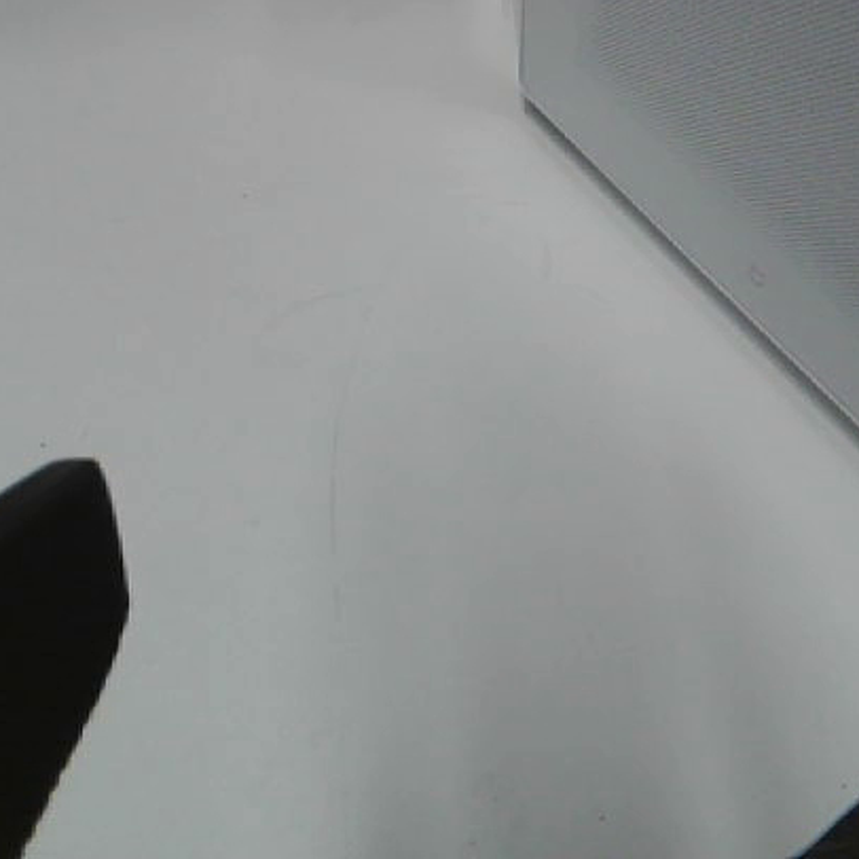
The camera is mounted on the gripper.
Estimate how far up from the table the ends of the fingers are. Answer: about 24.4 centimetres
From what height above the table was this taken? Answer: about 35.7 centimetres
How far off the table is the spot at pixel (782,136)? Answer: about 10.6 centimetres
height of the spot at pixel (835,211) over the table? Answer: about 9.5 centimetres
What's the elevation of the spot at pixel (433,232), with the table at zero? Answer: about 0.0 centimetres
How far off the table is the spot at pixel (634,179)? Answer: about 2.3 centimetres
